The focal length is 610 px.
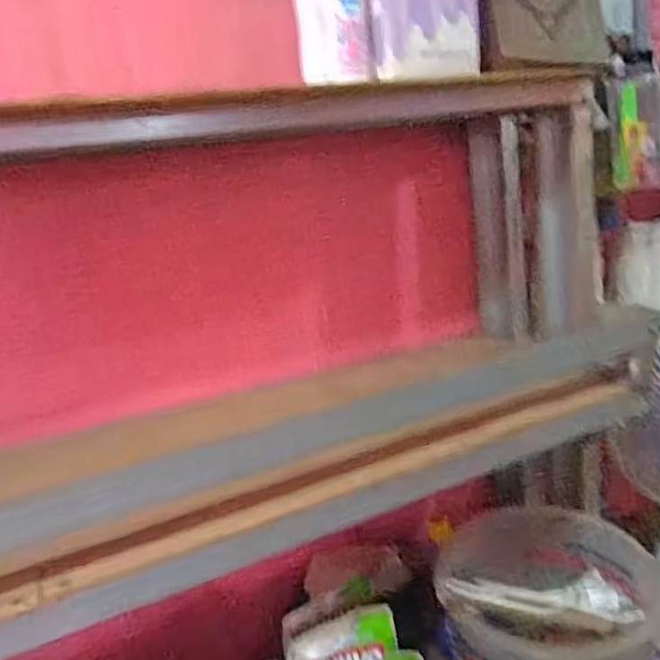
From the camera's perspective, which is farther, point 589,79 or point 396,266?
point 396,266

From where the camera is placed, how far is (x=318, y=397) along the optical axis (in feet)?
2.89

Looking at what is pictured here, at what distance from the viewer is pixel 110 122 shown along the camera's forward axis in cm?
74.1

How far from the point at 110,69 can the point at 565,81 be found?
548mm

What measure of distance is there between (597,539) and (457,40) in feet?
2.24

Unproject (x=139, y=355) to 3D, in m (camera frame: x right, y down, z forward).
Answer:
(-0.273, 0.034, 0.868)

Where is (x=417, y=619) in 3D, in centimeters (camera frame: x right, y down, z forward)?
(12.4, 41.2, 92.0)

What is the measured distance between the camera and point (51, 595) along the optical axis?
0.47 meters

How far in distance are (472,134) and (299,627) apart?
70.7cm

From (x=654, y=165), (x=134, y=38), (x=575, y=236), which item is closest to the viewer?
(x=134, y=38)

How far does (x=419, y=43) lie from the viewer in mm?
576

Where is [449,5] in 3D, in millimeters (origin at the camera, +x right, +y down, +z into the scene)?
(118, -322, 585)

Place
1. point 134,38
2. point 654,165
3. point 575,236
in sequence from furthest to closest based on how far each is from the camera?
1. point 654,165
2. point 575,236
3. point 134,38

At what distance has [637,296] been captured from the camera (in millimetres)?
1041

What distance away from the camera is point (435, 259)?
3.023 feet

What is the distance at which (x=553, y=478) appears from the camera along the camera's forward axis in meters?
0.91

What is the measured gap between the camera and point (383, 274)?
0.93 meters

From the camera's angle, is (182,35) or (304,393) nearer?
(182,35)

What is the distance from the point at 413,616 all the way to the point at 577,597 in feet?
0.79

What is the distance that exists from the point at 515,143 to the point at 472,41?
0.28 m

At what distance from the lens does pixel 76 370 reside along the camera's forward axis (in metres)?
0.83

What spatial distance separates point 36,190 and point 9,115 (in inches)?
4.07

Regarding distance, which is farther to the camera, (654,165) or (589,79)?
(654,165)
